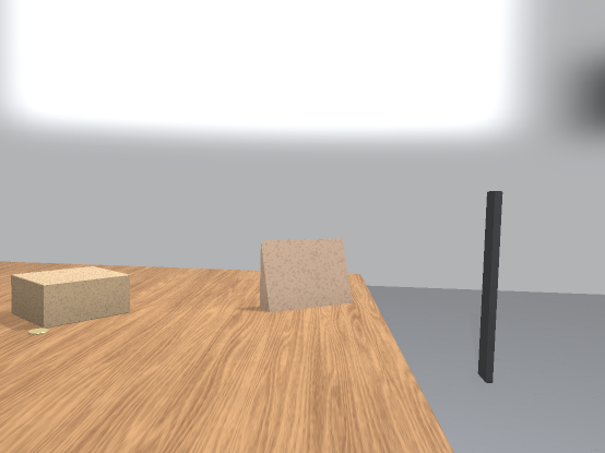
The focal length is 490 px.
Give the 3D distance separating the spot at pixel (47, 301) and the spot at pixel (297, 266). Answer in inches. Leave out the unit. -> 13
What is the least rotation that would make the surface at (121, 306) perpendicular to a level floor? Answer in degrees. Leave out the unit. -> 0
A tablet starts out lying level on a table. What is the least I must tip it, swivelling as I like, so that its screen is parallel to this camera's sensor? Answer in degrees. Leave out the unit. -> 86
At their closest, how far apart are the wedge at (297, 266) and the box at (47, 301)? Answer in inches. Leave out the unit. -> 7
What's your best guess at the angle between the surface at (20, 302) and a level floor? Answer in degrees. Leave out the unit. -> 90
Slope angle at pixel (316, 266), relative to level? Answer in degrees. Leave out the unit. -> 73
